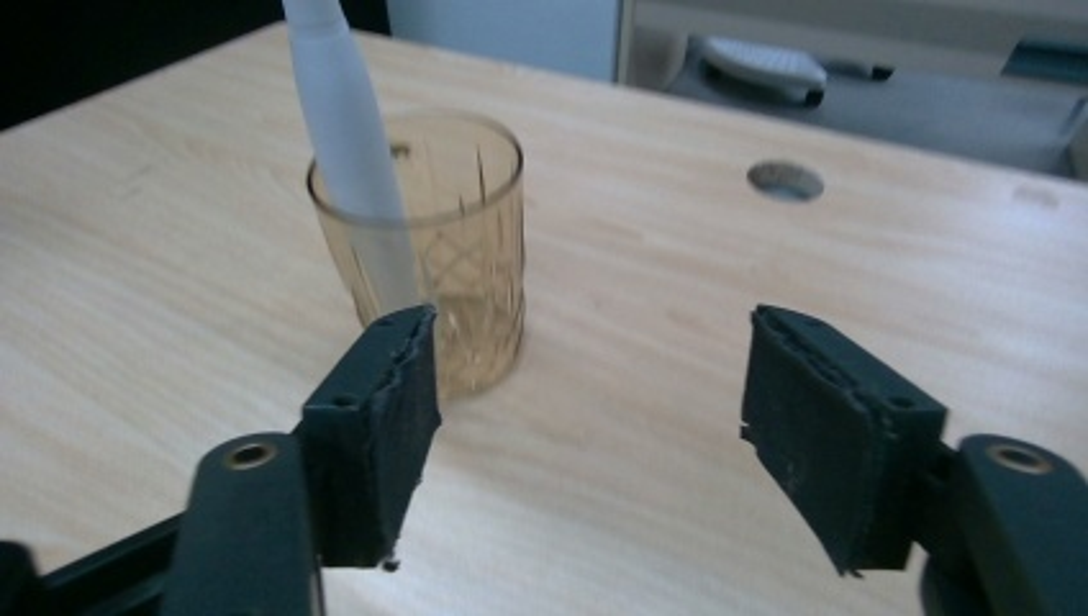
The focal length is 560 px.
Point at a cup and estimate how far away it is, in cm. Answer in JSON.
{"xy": [455, 150], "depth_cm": 23.3}
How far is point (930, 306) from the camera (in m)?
0.287
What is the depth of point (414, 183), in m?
0.237
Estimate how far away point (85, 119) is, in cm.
44.1
